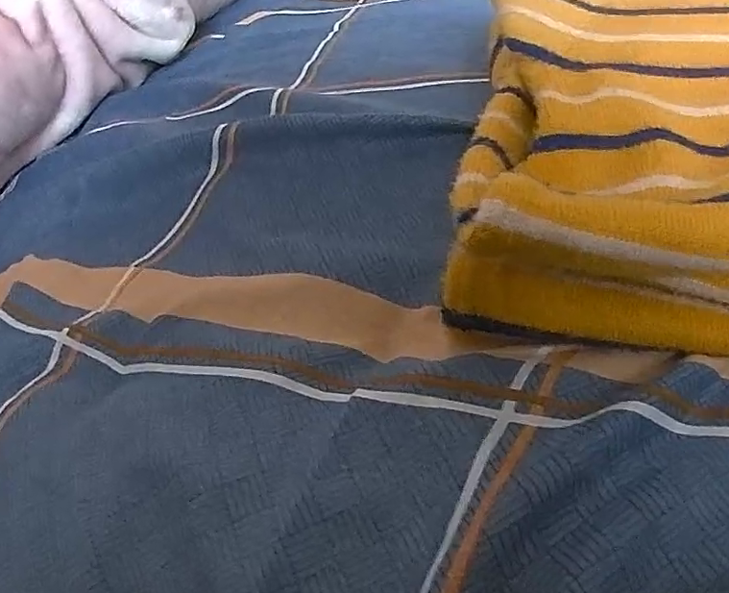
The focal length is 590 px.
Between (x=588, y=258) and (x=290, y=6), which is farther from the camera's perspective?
(x=290, y=6)

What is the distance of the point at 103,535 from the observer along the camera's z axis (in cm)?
14.7

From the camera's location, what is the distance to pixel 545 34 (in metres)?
0.203

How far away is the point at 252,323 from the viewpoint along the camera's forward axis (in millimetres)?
197

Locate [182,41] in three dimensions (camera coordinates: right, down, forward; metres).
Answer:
(-0.167, -0.226, 0.470)

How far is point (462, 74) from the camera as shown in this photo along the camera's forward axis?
315 mm

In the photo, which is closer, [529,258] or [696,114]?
[529,258]

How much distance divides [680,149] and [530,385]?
0.084 metres

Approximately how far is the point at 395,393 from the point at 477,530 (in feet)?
0.155

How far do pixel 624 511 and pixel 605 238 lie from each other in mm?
62

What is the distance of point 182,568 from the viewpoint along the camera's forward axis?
133 millimetres

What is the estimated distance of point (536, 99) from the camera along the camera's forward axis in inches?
7.00

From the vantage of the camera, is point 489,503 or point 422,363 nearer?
point 489,503

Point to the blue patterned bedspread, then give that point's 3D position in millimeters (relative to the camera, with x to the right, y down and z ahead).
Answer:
(323, 545), at (-11, 56, 127)

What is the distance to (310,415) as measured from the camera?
0.523ft

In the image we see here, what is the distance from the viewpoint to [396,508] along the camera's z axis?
130 millimetres

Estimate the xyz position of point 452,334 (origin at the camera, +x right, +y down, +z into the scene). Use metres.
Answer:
(0.026, 0.011, 0.170)
